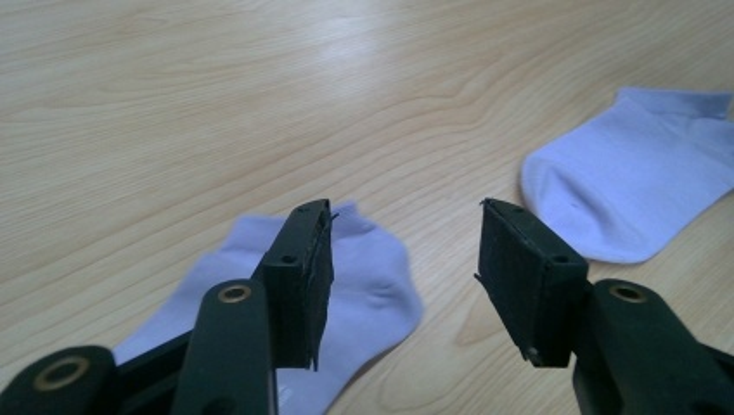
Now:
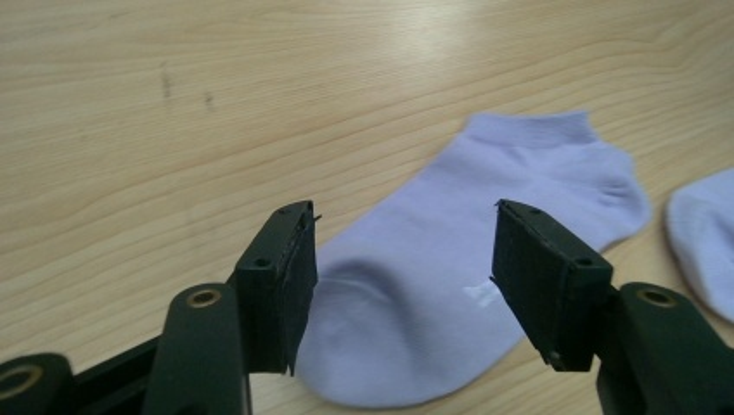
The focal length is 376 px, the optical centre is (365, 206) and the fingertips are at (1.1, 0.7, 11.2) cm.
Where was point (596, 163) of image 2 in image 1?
[365, 259]
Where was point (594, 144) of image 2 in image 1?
[371, 233]
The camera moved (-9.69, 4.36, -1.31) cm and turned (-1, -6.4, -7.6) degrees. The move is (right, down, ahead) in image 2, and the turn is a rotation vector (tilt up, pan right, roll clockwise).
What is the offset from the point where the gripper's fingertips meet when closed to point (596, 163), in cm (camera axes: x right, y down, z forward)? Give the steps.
Match in image 1: (365, 259)
Lens distortion: small
Corrected for the turn = (365, 259) rotated by (1, 6.4, 7.6) degrees = (400, 255)
Parallax in x = 400 − 596 = -196 px
Pixels from centre = 400 − 365 = 35 px
Depth = (focal length × move right − pixels from centre × move ahead) / parallax = (376 × (-9.69) − 35 × (-1.31)) / (-196) = (-3643.44 − (-45.85)) / (-196) = -3597.59 / (-196) = 18.4 cm
Right of the camera ≈ 11.5 cm
Down from the camera ≈ -2.1 cm
From the fingertips = (right, down, depth) − fingertips = (11.5, -2.1, 18.4) − (1.1, 0.7, 11.2) = (10.4, -2.8, 7.2) cm
Is that point where the fingertips would close? no
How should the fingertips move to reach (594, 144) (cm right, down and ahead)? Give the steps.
Match in image 1: (371, 233)
Lens distortion: small
Corrected for the turn = (371, 233) rotated by (1, 6.4, 7.6) degrees = (410, 230)
Parallax in x = 410 − 594 = -184 px
Pixels from centre = 410 − 365 = 45 px
Depth = (focal length × move right − pixels from centre × move ahead) / parallax = (376 × (-9.69) − 45 × (-1.31)) / (-184) = (-3643.44 − (-58.95)) / (-184) = -3584.49 / (-184) = 19.5 cm
Right of the camera = (x − centre x) × depth / focal length = (594 − 365) × 19.5 / 376 = 11.9 cm
Down from the camera = (y − centre y) × depth / focal length = (144 − 206) × 19.5 / 376 = -3.2 cm
From the fingertips = (right, down, depth) − fingertips = (11.9, -3.2, 19.5) − (1.1, 0.7, 11.2) = (10.8, -3.9, 8.3) cm
Is that point where the fingertips would close? no
